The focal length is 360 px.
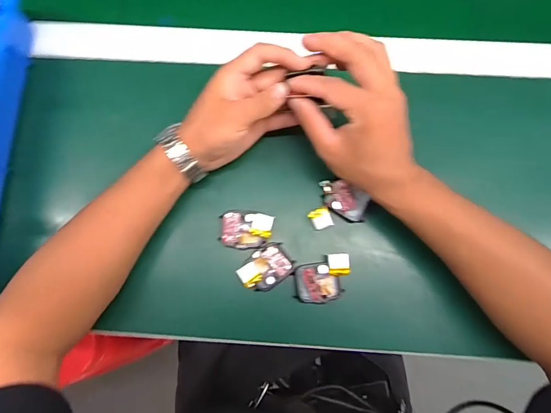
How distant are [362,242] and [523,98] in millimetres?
247

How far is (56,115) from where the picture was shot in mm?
401

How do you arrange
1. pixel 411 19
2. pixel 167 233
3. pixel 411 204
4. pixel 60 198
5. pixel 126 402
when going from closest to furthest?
pixel 411 204 < pixel 167 233 < pixel 60 198 < pixel 126 402 < pixel 411 19

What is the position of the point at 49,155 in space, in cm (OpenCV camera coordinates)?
(-26.3, -6.0, 40.0)

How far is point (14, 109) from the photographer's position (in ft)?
1.204

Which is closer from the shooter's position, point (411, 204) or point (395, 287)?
point (411, 204)

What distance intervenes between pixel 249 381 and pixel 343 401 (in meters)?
0.119

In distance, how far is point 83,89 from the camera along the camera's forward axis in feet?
1.367

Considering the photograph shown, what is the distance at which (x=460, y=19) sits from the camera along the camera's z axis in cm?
61.8

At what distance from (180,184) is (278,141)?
0.113 metres

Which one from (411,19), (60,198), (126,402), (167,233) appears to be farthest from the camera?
(411,19)

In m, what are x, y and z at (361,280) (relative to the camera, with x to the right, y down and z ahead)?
(0.088, 0.077, 0.379)

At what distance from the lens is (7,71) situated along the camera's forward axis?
0.340 meters

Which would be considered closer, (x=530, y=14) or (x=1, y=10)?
(x=1, y=10)

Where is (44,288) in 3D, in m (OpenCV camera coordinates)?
(-0.189, 0.067, 0.281)

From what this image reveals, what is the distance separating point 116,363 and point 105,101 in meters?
0.500

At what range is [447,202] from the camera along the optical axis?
31.9cm

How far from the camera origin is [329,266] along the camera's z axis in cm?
35.8

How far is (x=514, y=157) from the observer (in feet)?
1.437

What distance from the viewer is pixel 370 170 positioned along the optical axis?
0.307 meters

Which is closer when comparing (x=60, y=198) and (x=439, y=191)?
(x=439, y=191)

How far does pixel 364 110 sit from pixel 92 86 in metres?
0.330

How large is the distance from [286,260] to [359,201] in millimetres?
96
